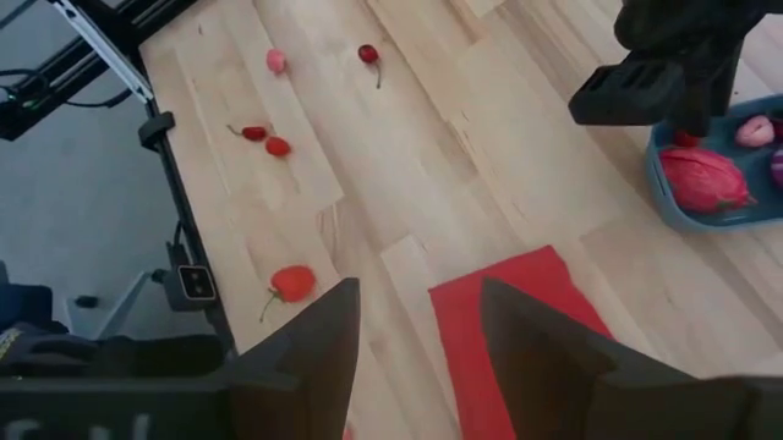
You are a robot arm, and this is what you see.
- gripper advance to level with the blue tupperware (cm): 24
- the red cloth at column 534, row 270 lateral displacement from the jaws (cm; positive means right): 12
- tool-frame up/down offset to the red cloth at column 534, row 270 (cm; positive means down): 11
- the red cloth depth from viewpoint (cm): 36
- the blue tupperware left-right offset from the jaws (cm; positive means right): 30
